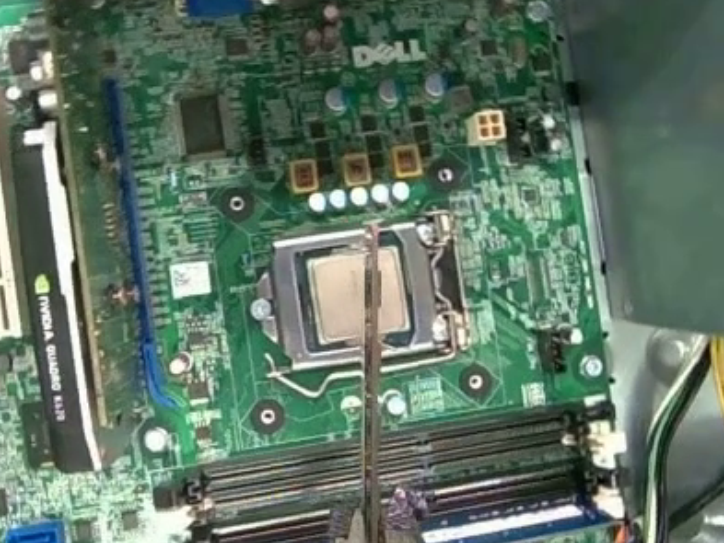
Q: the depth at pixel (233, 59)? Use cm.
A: approx. 25.4 cm
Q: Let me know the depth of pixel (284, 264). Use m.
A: approx. 0.251 m
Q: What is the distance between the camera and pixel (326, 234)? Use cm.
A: approx. 25.2 cm
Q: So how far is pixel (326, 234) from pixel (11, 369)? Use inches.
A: approx. 4.6 in
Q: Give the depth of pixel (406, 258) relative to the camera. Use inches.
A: approx. 10.1 in
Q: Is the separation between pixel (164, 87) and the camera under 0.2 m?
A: no
